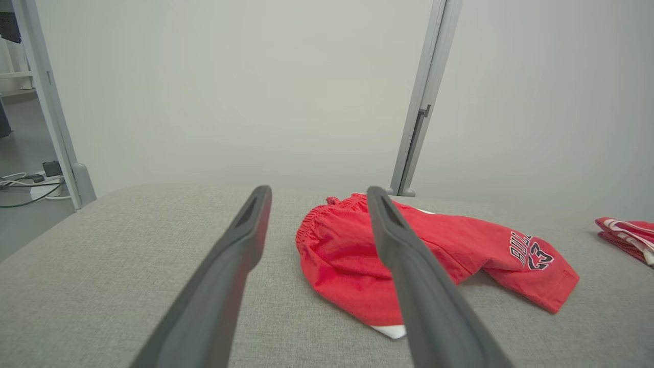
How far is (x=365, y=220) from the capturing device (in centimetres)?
26.1

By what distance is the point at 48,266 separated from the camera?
0.856ft

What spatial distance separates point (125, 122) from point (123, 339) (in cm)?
72.4

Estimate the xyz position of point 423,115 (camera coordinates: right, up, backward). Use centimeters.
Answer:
(27.4, 17.2, -70.2)

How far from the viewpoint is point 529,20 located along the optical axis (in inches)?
23.24

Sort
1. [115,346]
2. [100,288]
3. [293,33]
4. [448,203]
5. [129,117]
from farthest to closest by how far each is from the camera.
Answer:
1. [129,117]
2. [293,33]
3. [448,203]
4. [100,288]
5. [115,346]

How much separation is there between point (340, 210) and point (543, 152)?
2.622 feet

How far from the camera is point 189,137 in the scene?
2.395ft

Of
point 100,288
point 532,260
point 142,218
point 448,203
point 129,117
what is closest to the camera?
point 100,288

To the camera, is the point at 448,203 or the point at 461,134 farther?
the point at 461,134

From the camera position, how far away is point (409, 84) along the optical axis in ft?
2.17

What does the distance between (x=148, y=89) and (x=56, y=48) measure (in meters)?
0.26

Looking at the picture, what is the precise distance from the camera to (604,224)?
39.2 centimetres

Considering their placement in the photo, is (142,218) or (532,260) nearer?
(532,260)

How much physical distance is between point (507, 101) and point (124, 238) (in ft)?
2.90

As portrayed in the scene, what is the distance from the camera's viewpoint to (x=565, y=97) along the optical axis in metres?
0.67

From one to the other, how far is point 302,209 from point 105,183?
2.632ft

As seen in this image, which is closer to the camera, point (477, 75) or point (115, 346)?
point (115, 346)

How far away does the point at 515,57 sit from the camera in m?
0.63

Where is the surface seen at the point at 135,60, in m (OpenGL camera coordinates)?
(-0.500, 0.305, -0.642)

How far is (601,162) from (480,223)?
82.8cm

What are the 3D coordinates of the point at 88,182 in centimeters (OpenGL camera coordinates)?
(-78.4, -2.0, -80.3)

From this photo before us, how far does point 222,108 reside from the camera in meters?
0.69
